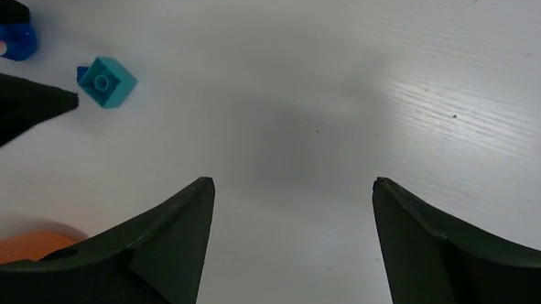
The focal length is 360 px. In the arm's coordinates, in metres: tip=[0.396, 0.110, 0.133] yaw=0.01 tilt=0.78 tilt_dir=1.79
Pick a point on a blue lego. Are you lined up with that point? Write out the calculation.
Blue lego: at (108, 82)
Spot straight below the gripper: (331, 140)
Offset right in the picture ≈ -0.186 m
Offset up in the picture ≈ 0.048 m
Picture right, in the arm's axes = (cos(yaw), sin(yaw)) = (cos(0.01), sin(0.01)) = (1.000, 0.010)
Picture up, in the arm's axes = (-sin(yaw), cos(yaw)) = (-0.010, 1.000)
Move = offset right * picture right + offset up * picture up = -0.186 * (1.000, 0.010) + 0.048 * (-0.010, 1.000) = (-0.186, 0.046) m
New position = tip + move = (0.396, 0.110) + (-0.186, 0.046) = (0.210, 0.156) m
Length of the move = sqrt((-0.186)^2 + 0.046^2) = 0.192 m
Lined up (within 0.02 m)? 0.192 >= 0.02, so no
